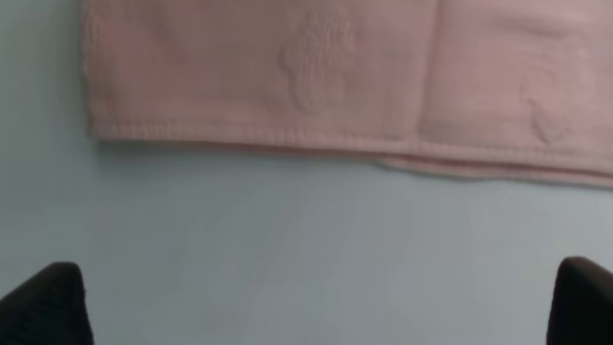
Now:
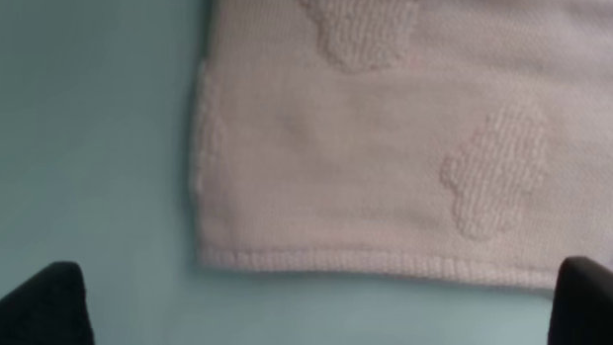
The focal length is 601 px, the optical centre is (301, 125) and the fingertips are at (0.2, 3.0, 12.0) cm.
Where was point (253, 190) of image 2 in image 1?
[128, 74]
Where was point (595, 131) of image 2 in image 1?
[388, 24]
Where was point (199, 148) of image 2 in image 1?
[83, 39]
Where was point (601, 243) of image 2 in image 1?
[405, 112]
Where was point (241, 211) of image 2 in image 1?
[120, 90]
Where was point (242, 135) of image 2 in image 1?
[118, 30]
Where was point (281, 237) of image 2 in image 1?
[154, 112]
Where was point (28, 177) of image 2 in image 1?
out of view
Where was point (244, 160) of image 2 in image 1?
[120, 49]
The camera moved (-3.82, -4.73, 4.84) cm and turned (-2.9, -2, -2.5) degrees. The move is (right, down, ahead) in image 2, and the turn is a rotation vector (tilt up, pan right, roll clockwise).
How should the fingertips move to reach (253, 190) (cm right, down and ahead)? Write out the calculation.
Match in image 1: (128, 74)
Lens distortion: small
Corrected for the turn = (128, 74) rotated by (2.9, 2, 2.5) degrees = (153, 37)
Shift in y = 37 − 190 = -153 px
Pixels from centre = 37 − 125 = -88 px
Depth = (focal length × move down − pixels from centre × move ahead) ÷ shift = (601 × (-4.73) − (-88) × 4.84) ÷ (-153) = (-2842.73 − (-425.92)) ÷ (-153) = -2416.81 ÷ (-153) = 15.8 cm
Right of the camera = (x − centre x) × depth ÷ focal length = (253 − 301) × 15.8 ÷ 601 = -1.3 cm
Down from the camera = (y − centre y) × depth ÷ focal length = (190 − 125) × 15.8 ÷ 601 = 1.7 cm
Offset = (right, down, depth) − fingertips = (-1.3, 1.7, 15.8) − (0.2, 3.0, 12.0) = (-1.5, -1.3, 3.8) cm
Would closing now pinch that exact spot? no
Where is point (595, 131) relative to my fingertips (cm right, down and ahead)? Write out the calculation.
Match in image 1: (388, 24)
Lens distortion: small
Corrected for the turn = (388, 24) rotated by (2.9, 2, 2.5) degrees = (416, -4)
Shift in x = 416 − 595 = -179 px
Pixels from centre = 416 − 301 = 115 px
Depth = (focal length × move right − pixels from centre × move ahead) ÷ shift = (601 × (-3.82) − 115 × 4.84) ÷ (-179) = (-2295.82 − 556.6) ÷ (-179) = -2852.42 ÷ (-179) = 15.9 cm
Right of the camera = (x − centre x) × depth ÷ focal length = (595 − 301) × 15.9 ÷ 601 = 7.8 cm
Down from the camera = (y − centre y) × depth ÷ focal length = (131 − 125) × 15.9 ÷ 601 = 0.2 cm
Offset = (right, down, depth) − fingertips = (7.8, 0.2, 15.9) − (0.2, 3.0, 12.0) = (7.6, -2.8, 3.9) cm
Would closing now pinch that exact spot? no
